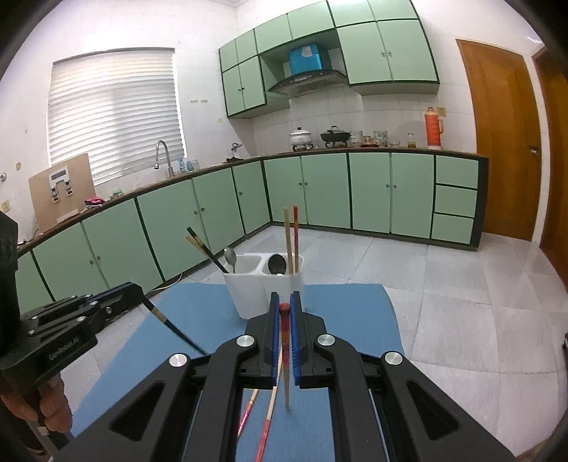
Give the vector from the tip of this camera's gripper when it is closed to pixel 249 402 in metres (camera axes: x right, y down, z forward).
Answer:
(-0.052, 0.201, 0.129)

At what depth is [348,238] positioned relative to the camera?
6.280 ft

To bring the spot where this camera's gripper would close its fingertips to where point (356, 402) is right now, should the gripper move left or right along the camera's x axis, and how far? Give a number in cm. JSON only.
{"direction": "right", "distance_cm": 1.8}

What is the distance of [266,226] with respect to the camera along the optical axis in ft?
8.114

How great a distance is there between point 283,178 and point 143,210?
4.522 feet

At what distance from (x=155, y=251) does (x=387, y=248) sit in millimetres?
1809

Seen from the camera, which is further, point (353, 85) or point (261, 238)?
point (261, 238)

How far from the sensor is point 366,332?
1.180ft

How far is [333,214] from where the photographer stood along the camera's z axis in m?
2.004

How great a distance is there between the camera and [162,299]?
1.746 feet

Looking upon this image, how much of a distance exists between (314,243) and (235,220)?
0.766 metres

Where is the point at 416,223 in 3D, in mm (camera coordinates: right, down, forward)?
(1091, -156, 1555)

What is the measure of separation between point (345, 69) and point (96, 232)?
2282mm

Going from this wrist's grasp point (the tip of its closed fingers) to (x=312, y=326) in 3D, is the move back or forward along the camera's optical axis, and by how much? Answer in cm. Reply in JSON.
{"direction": "back", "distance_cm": 4.0}

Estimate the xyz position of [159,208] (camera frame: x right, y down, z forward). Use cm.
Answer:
(-90.6, -24.9, 139.3)

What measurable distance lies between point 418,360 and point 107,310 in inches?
40.52

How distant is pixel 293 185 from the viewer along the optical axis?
2.125 metres

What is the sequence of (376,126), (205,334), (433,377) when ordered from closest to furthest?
(205,334) → (433,377) → (376,126)

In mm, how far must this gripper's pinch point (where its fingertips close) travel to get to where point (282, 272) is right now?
290

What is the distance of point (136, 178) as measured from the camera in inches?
64.05

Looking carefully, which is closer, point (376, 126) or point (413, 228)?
point (413, 228)

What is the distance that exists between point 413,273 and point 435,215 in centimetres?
56.1

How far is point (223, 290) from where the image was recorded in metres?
0.548

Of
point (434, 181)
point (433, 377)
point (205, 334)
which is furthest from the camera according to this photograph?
point (434, 181)

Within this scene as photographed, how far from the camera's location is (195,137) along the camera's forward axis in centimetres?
206.4

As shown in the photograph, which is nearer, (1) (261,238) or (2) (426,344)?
(2) (426,344)

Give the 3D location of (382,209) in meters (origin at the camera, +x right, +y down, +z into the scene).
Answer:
(0.834, -0.273, 1.696)
